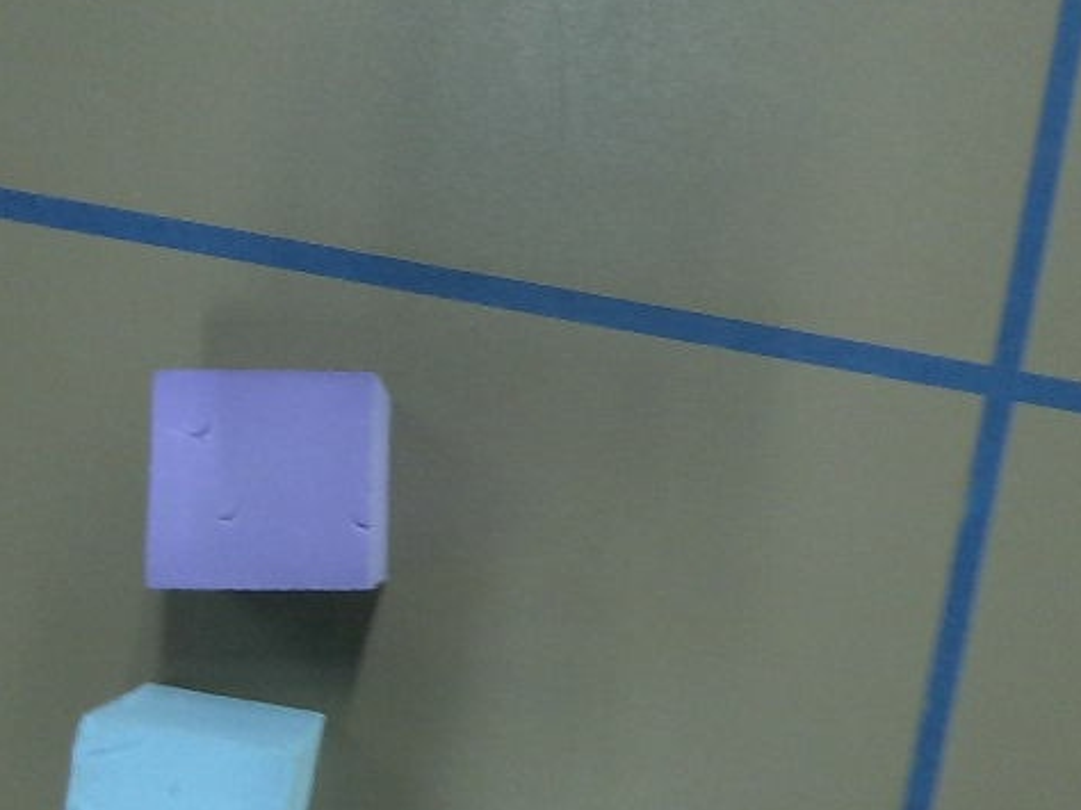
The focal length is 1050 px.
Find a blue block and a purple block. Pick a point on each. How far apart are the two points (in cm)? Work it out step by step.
Blue block: pixel (188, 779), depth: about 28.6 cm
Purple block: pixel (270, 459), depth: about 28.6 cm
Difference in the image plane: about 9.0 cm
Depth difference = 28.6 - 28.6 = 0.0 cm
Distance = sqrt(difference in the image plane^2 + depth difference^2) = sqrt(9.0^2 + 0.0^2) = 9.0 cm
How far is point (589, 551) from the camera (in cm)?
34.7
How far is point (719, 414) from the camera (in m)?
0.348
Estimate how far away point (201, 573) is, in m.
0.286
